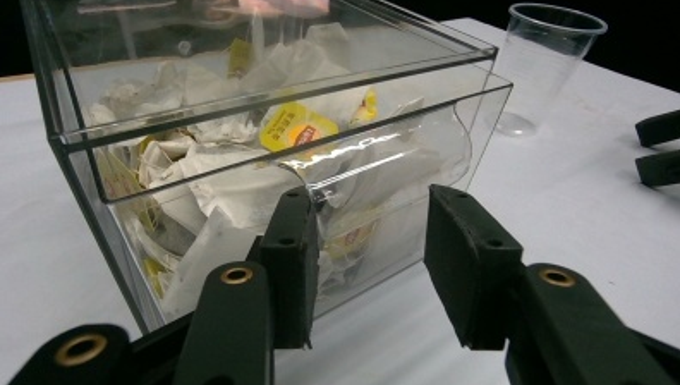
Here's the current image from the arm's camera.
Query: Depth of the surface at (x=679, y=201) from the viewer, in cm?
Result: 27.7cm
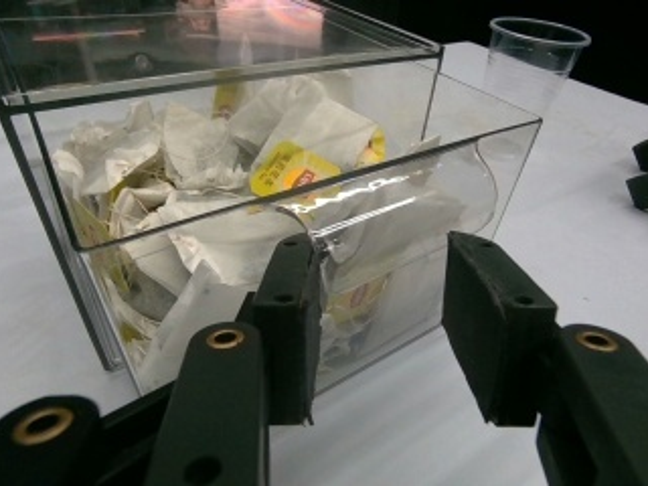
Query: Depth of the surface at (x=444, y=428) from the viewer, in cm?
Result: 17.0cm
